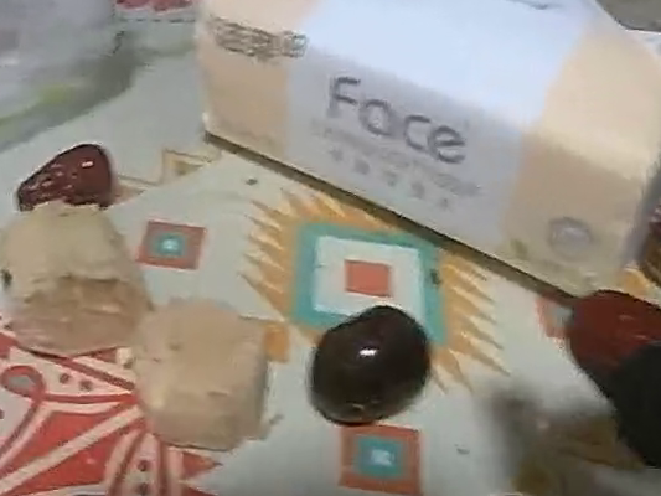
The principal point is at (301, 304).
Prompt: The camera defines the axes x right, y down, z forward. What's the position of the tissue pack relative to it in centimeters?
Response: [3.7, -5.2, 18.0]

